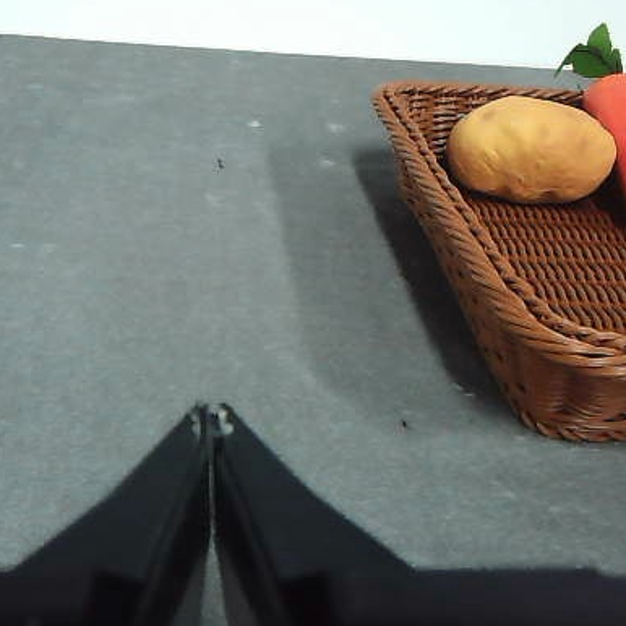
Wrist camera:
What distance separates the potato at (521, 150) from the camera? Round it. Around 43 cm.
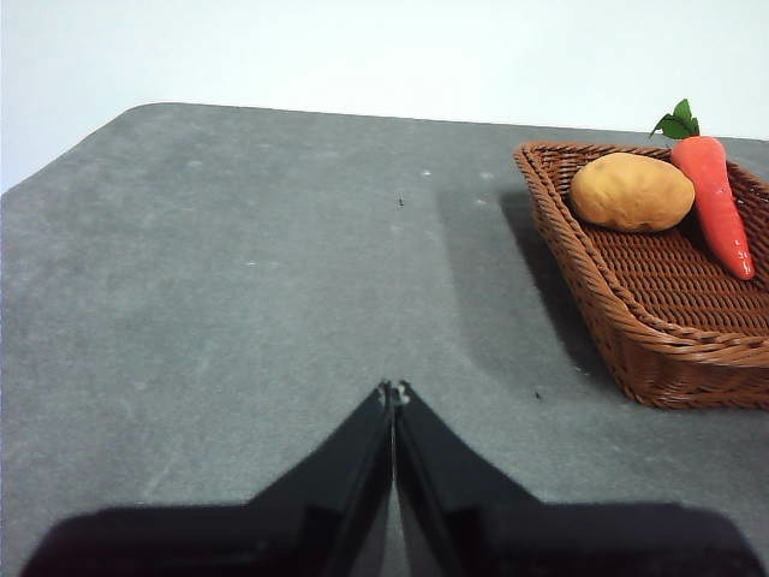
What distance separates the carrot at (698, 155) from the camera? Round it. Around 45 cm.
